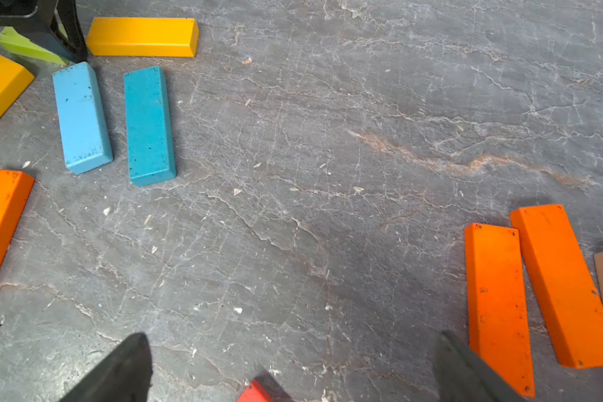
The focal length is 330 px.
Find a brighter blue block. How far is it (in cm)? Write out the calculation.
Pixel: (86, 146)
Opposite edges: (58, 122), (103, 113)
Size in pixels = sqrt((103 - 58)^2 + (122 - 113)^2) = 46 px
Real size ≈ 3.4 cm
Distance from the camera = focal length * real size / size in pixels = 330 * 3.4 / 46 = 24.4 cm
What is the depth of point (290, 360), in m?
0.206
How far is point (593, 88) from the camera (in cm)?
27.7
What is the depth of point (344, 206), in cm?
24.3
